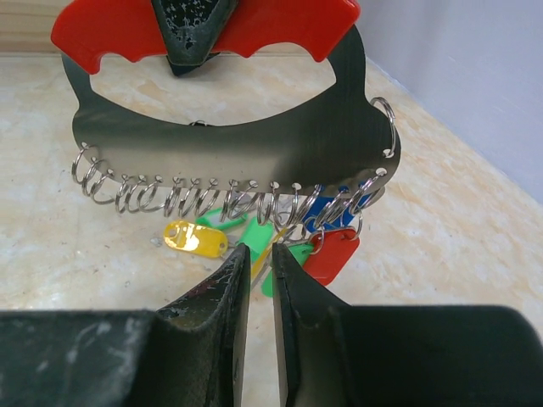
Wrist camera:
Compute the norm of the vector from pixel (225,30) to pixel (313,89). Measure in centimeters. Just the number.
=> 41.8
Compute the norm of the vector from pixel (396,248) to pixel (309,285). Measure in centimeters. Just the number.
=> 26.6
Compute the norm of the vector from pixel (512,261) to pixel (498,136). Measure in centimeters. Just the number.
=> 24.4
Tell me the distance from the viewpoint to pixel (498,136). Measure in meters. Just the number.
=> 0.529
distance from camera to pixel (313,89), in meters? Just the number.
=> 0.503
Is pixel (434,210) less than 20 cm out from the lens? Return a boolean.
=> False
